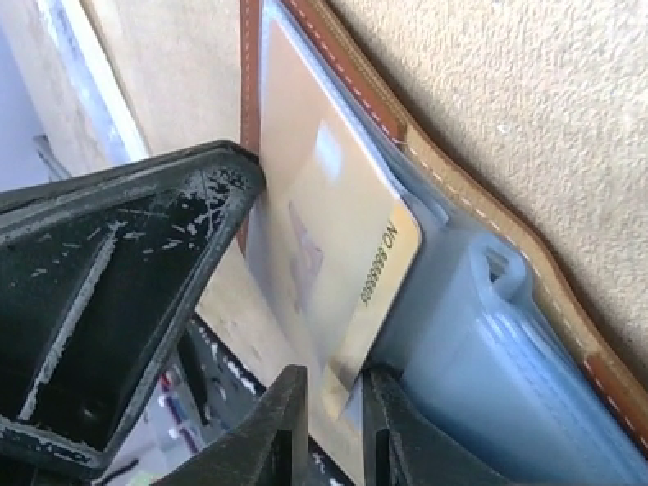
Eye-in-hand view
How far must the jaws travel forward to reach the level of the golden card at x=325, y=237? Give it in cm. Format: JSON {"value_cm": 1.6}
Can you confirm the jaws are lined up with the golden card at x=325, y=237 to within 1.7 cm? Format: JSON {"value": false}
